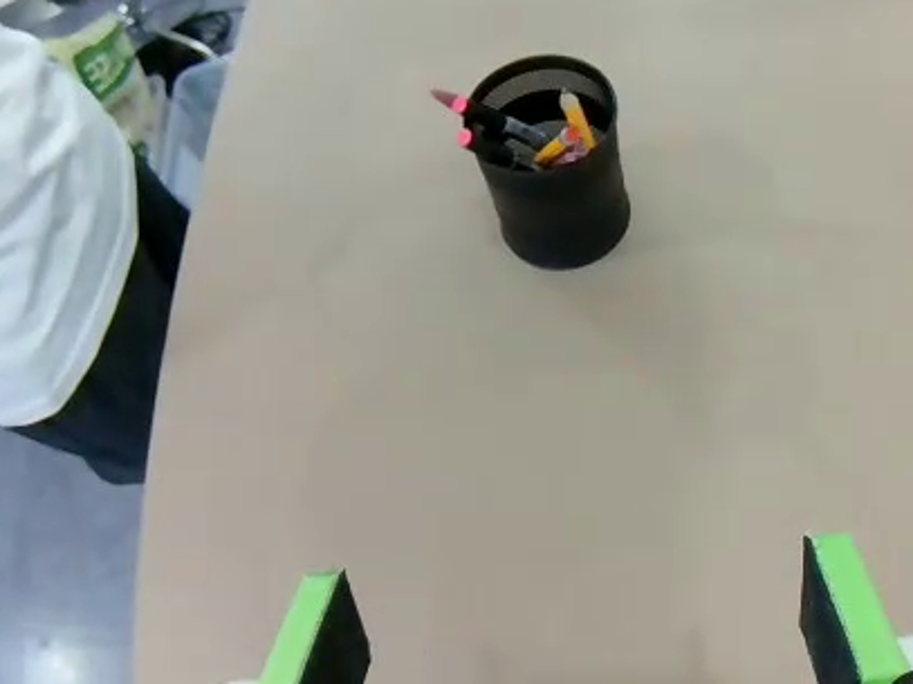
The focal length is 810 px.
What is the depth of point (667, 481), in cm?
43.3
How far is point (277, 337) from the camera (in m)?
0.503
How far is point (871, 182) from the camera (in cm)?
48.9
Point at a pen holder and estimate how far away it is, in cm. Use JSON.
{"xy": [561, 214], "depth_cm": 44.0}
